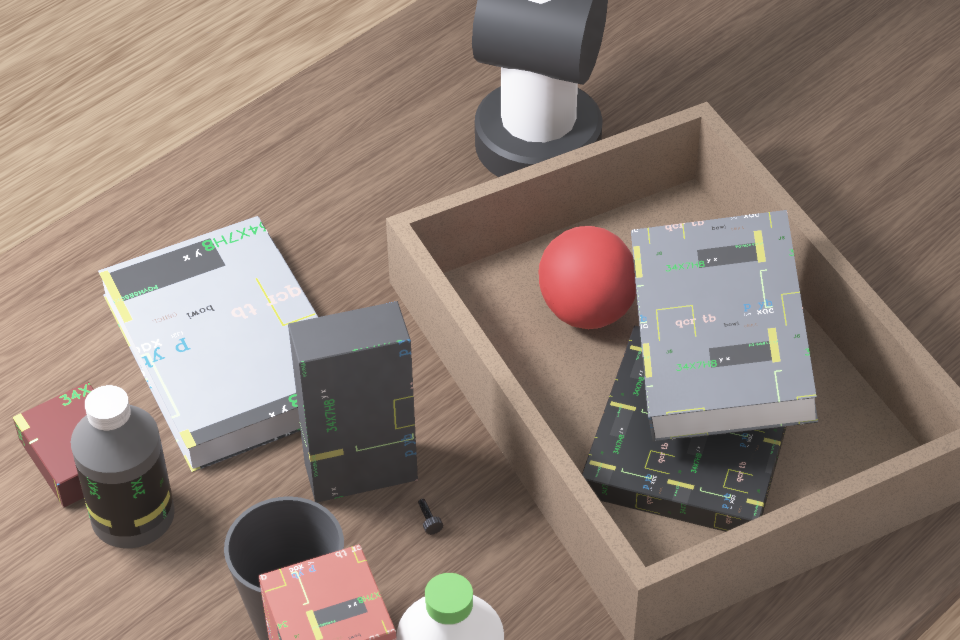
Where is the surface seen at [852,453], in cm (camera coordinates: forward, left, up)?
(149.7, -28.4, -10.2)

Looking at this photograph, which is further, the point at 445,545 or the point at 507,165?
the point at 507,165

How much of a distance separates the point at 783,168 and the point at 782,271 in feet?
0.815

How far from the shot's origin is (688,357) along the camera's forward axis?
145.2 centimetres

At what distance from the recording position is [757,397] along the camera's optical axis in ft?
4.659

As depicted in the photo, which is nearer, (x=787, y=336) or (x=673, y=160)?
(x=787, y=336)

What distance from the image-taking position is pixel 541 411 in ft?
5.010

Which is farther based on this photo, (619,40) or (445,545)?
(619,40)

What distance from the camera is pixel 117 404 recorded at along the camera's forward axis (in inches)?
53.86

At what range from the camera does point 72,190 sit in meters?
2.753

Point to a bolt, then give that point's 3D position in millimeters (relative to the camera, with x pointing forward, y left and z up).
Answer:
(430,521), at (1444, 36, -148)

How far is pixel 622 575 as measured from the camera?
134.9cm

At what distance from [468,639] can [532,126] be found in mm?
572

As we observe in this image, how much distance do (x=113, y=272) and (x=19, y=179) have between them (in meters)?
1.238

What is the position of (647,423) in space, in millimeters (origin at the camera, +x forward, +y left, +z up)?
(1490, -127, -79)

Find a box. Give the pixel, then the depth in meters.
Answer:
[355,400], 1.398 meters

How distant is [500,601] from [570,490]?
10.0cm

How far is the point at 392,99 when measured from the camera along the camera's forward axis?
1.775 m

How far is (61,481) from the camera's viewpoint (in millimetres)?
1452
